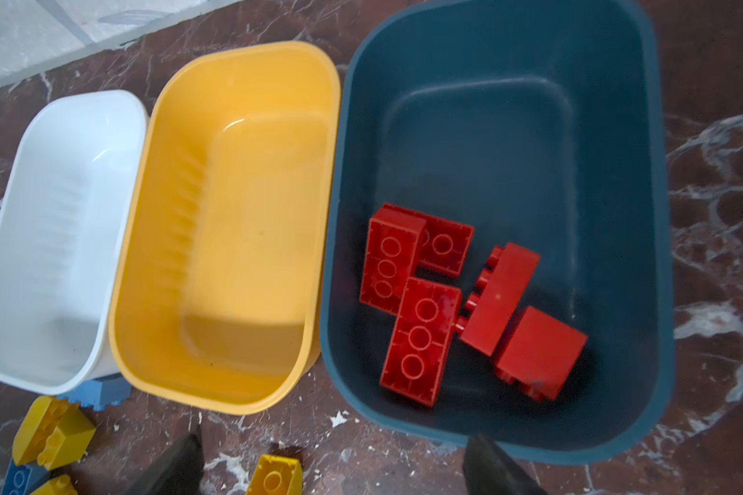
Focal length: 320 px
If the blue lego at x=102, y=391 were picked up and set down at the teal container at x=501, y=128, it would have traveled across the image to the right.
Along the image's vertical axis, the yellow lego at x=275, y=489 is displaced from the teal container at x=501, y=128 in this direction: down.
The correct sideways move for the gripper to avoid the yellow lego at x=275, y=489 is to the right.
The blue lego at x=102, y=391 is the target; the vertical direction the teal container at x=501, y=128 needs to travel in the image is down.
